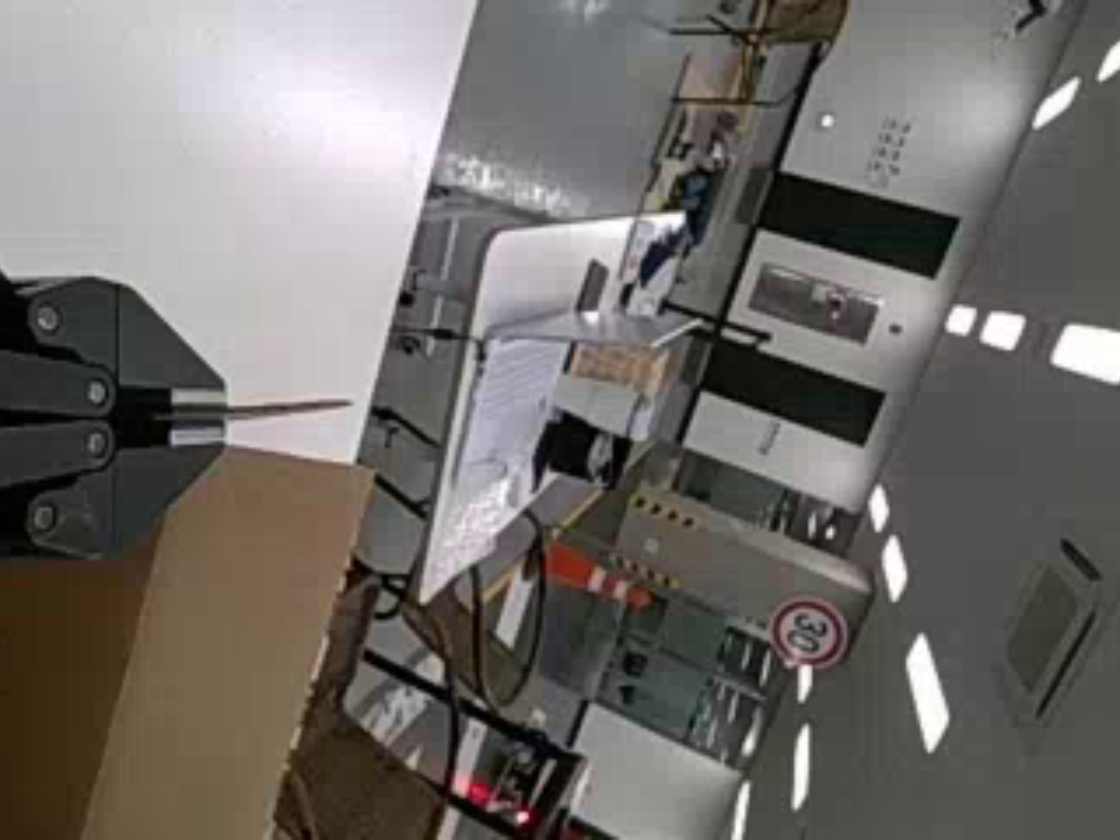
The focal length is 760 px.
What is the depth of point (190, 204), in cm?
37.4
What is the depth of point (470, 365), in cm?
104.1
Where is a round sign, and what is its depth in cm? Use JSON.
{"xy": [810, 628], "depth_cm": 463.8}
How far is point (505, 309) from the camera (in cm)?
110.3
